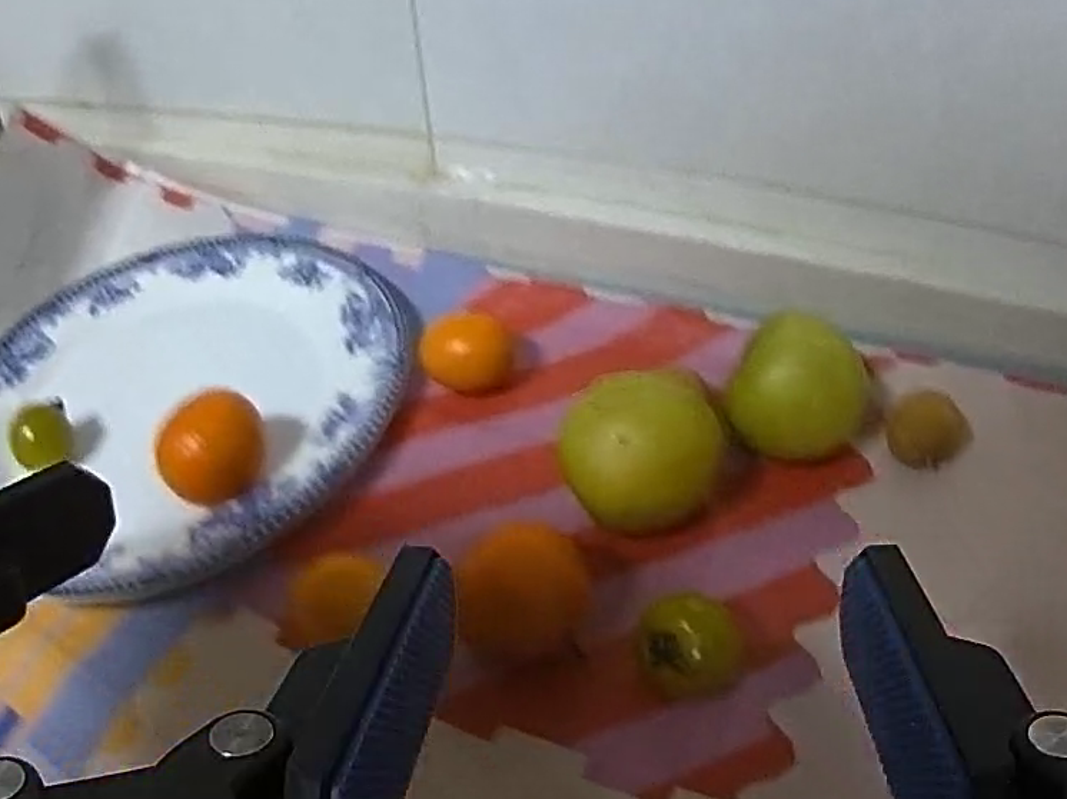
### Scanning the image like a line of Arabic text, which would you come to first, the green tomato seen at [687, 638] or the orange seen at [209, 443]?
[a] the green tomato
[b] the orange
[a]

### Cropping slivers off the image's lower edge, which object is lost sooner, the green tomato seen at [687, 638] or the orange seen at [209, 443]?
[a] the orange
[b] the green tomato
[b]

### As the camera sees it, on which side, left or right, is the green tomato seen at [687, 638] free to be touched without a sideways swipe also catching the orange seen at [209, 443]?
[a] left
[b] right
[b]

